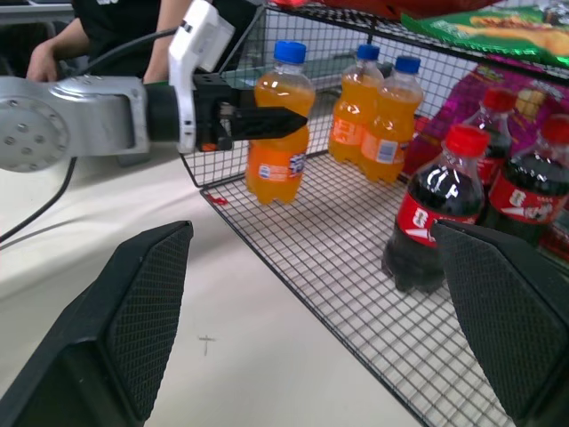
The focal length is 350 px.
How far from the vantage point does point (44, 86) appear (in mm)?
230

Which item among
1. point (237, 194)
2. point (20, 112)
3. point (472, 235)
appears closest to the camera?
point (472, 235)

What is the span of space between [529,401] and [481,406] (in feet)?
0.78

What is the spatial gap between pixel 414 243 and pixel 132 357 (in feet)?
0.89

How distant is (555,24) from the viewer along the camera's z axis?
23.7 centimetres

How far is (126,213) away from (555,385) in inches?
15.68

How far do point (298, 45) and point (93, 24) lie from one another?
2.682ft

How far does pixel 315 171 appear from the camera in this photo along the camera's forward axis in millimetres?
495

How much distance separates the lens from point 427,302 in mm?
326

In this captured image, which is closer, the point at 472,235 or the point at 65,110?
the point at 472,235

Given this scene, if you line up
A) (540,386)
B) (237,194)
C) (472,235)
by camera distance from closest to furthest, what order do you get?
1. (540,386)
2. (472,235)
3. (237,194)

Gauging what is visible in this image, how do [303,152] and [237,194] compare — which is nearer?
[303,152]

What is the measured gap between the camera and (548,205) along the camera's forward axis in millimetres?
310

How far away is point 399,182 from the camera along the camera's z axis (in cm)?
48.6

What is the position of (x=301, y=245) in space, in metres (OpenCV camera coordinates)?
(0.023, 0.035, 0.372)

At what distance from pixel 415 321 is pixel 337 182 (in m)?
0.22

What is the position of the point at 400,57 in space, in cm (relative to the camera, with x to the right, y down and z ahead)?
(14.0, -18.0, 40.6)

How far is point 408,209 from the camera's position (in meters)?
0.29

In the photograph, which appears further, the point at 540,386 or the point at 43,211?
the point at 43,211

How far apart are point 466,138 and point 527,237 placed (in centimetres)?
15.1

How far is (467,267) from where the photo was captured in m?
0.08

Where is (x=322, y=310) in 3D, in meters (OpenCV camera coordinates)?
(0.037, 0.086, 0.307)

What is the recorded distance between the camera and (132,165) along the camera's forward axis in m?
0.47
